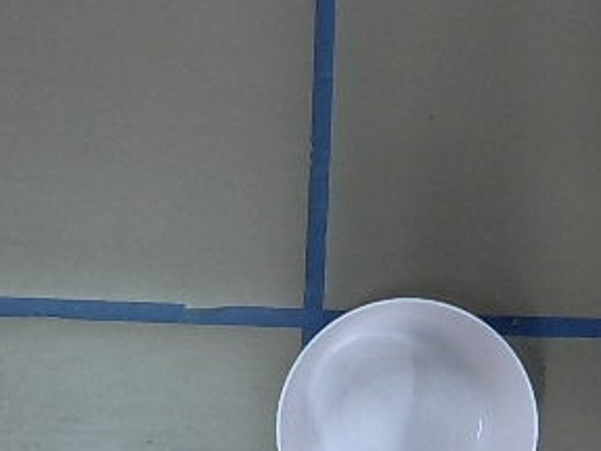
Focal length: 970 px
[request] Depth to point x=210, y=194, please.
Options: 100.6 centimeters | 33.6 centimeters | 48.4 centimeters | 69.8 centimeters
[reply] 48.4 centimeters
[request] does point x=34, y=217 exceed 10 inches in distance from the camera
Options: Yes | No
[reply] Yes
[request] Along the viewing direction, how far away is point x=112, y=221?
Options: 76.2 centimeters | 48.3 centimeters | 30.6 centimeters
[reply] 48.3 centimeters
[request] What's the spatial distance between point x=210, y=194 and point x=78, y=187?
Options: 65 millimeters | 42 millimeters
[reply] 65 millimeters
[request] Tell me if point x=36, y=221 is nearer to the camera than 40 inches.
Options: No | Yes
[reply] Yes
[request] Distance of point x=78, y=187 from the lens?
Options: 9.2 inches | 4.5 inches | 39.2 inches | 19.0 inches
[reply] 19.0 inches
